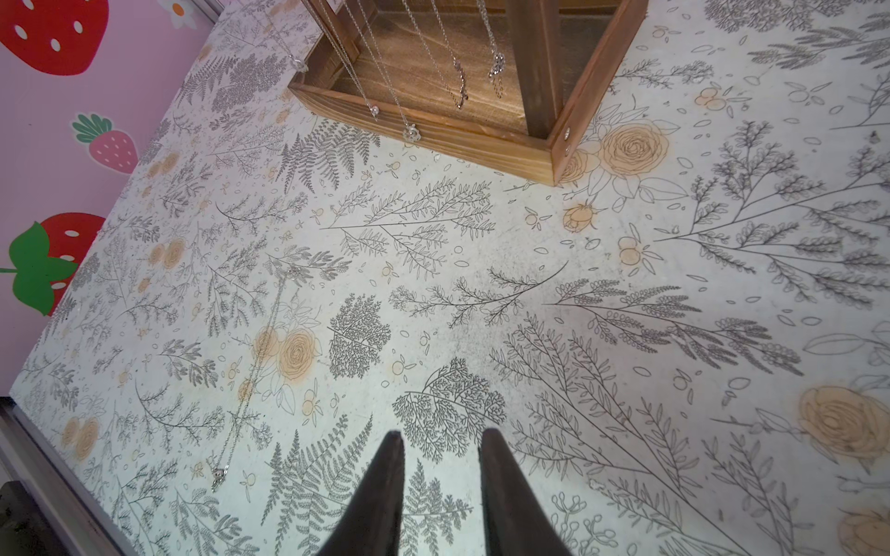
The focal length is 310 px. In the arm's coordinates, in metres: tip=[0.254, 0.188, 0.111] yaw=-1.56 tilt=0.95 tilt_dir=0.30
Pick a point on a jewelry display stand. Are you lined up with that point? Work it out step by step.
Jewelry display stand: pixel (381, 79)
Where the gripper would land if lowered vertically: (505, 438)
Gap right in the picture ≈ -0.105 m
Gap up in the picture ≈ 0.321 m
Picture right, in the arm's axes = (cos(yaw), sin(yaw)) = (cos(-1.56), sin(-1.56)) = (0.011, -1.000)
Picture up, in the arm's axes = (-sin(yaw), cos(yaw)) = (1.000, 0.011)
Move = gap right × picture right + gap up × picture up = -0.105 × (0.011, -1.000) + 0.321 × (1.000, 0.011) = (0.320, 0.109) m
Goal = tip + move = (0.254, 0.188) + (0.320, 0.109) = (0.574, 0.297) m
Length of the move = √(0.320² + 0.109²) = 0.338 m
Lined up (within 0.02 m)? 0.338 ≥ 0.02, so no
